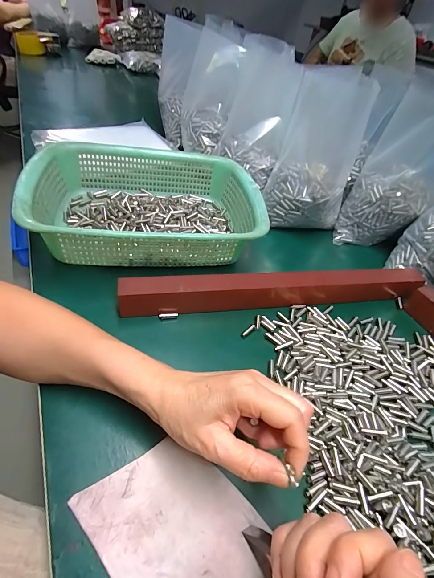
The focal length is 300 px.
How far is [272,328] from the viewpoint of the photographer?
0.347m

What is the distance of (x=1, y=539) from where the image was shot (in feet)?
0.988

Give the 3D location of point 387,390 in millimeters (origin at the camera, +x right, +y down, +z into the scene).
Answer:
(177, 106, 309)

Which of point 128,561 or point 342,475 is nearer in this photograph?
point 128,561

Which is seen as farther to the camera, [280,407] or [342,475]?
[342,475]

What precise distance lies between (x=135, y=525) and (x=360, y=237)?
0.490 metres

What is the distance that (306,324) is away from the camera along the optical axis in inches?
13.98

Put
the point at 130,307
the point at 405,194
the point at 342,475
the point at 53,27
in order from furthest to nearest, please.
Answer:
the point at 53,27 > the point at 405,194 > the point at 130,307 > the point at 342,475

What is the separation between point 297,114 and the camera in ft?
1.599

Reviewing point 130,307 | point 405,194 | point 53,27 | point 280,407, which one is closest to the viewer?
point 280,407

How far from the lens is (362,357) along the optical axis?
13.06 inches

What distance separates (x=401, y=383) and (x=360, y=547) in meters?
0.220

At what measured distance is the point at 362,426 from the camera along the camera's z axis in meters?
0.269

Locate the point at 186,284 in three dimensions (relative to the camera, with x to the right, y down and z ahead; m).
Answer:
(-0.034, -0.005, 0.330)

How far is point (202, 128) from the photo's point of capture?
589 millimetres

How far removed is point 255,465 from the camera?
182 mm

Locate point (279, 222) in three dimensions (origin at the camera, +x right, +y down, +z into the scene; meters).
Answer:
(0.106, -0.112, 0.500)

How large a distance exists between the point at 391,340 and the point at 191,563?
304 millimetres

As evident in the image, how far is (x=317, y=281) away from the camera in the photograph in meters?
0.365

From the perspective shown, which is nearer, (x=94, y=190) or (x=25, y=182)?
(x=25, y=182)

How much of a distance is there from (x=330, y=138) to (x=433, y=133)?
0.468 ft

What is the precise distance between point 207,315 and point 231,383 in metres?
0.165

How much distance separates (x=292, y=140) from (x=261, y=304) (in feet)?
1.036
